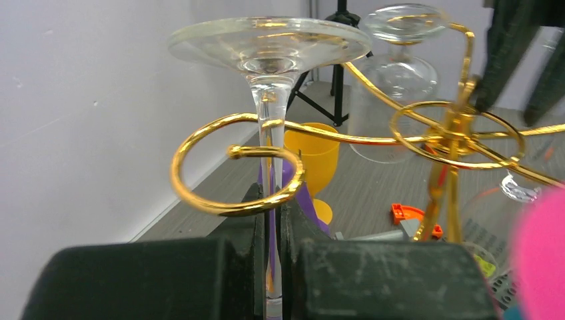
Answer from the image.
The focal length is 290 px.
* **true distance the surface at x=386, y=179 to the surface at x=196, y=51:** 53.6 cm
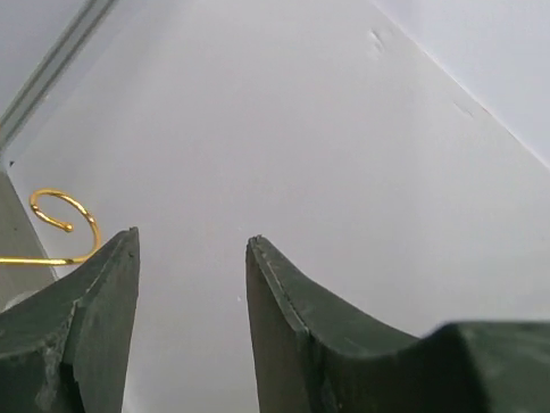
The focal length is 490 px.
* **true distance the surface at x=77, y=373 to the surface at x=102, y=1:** 76.5 cm
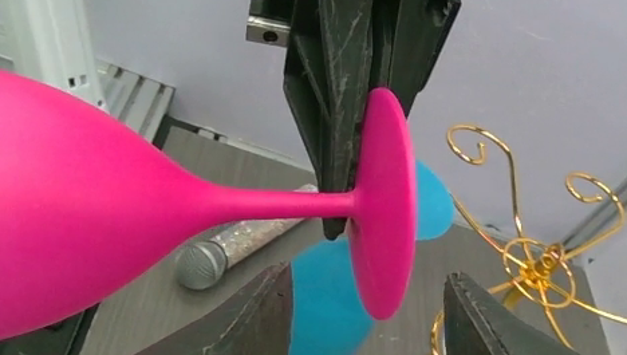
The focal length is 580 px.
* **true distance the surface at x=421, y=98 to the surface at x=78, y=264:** 74.0 cm
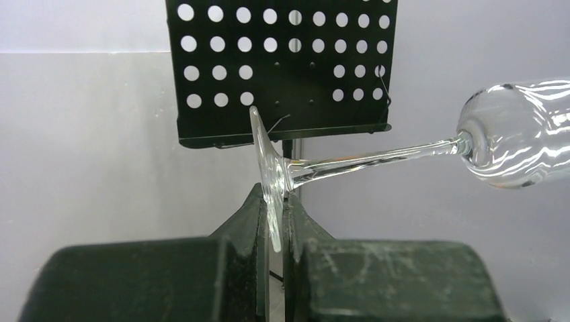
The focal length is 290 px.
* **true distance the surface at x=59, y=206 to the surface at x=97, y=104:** 19.1 cm
